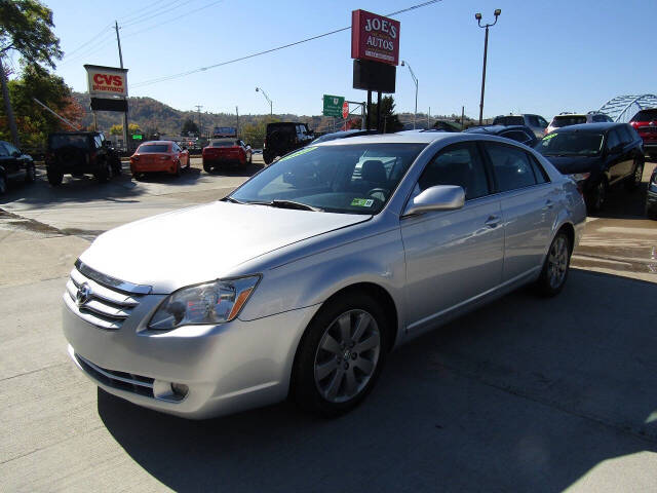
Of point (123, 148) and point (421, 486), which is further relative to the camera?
point (123, 148)

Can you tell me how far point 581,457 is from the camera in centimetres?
249

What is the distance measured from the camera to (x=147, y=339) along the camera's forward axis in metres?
2.33

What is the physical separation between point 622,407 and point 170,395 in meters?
2.57

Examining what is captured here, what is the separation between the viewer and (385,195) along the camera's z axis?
3.24 m

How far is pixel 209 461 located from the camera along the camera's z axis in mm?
2477

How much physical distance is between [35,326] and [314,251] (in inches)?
117

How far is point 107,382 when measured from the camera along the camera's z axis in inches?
101

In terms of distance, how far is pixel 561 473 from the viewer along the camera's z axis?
2363mm

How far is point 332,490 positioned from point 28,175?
19.1 metres

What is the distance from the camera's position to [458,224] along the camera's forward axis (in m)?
3.48

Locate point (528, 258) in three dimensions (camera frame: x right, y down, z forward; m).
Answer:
(1.72, 0.10, 4.29)

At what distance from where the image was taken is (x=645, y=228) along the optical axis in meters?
8.42

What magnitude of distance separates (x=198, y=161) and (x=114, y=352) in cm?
2914

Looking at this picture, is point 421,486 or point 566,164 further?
point 566,164

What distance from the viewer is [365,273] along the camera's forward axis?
2.79m

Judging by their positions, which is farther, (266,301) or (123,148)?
(123,148)

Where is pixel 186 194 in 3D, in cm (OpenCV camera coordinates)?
(-455, -166, 1592)

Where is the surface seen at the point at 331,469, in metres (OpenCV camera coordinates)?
(0.01, 1.08, 2.40)

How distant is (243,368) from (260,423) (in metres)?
0.60

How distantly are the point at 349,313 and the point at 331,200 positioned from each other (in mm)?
923

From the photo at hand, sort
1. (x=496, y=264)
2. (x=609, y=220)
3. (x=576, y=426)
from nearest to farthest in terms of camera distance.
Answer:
(x=576, y=426) < (x=496, y=264) < (x=609, y=220)

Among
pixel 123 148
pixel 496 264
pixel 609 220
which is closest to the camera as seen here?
pixel 496 264
